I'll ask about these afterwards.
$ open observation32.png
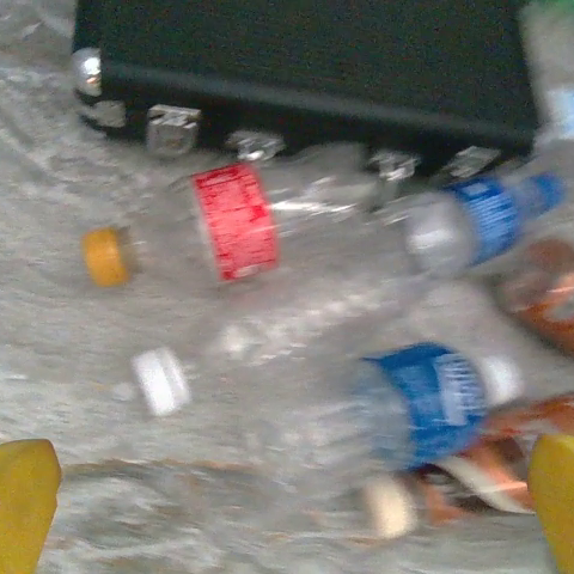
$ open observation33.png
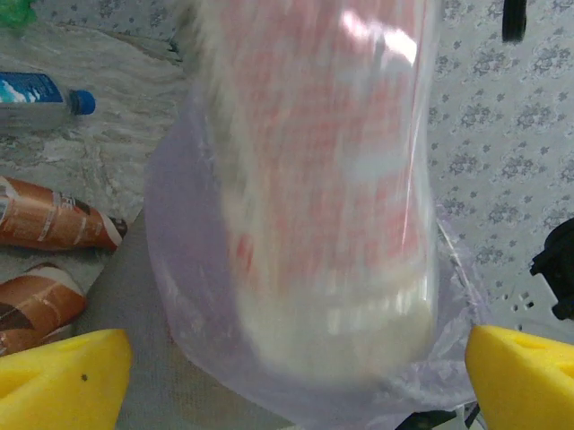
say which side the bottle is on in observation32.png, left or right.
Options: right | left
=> right
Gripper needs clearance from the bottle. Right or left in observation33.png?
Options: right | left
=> right
